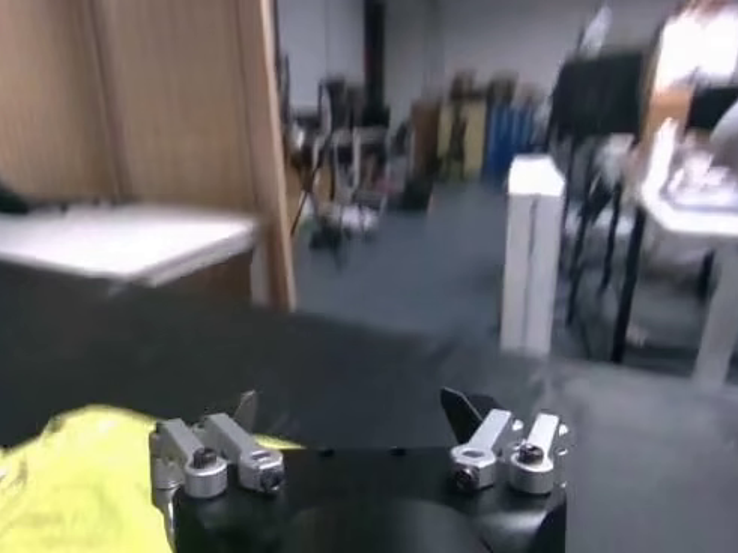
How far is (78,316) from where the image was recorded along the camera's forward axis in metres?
0.581

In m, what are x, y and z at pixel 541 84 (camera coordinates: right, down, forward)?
(1.922, -2.147, 5.743)

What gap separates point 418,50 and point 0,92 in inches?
205.05

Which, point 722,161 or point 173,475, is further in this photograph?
point 722,161

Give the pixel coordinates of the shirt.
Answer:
(39, 483)

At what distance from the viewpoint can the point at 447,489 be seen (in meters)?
0.145

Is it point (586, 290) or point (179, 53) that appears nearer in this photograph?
point (179, 53)

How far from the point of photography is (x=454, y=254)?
296.3 centimetres

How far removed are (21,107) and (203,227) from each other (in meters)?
0.995

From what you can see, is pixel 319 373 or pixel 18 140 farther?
pixel 18 140

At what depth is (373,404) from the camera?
16.67 inches

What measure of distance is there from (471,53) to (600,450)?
6.146m

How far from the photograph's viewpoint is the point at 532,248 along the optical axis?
1.175 metres

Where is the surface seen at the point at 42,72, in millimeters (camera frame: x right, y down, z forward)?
(-1001, -625, 1436)

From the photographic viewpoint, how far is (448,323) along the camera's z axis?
2.216 metres

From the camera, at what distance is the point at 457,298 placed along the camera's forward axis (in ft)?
8.021

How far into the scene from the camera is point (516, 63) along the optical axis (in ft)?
18.847

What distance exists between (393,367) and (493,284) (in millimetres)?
2171
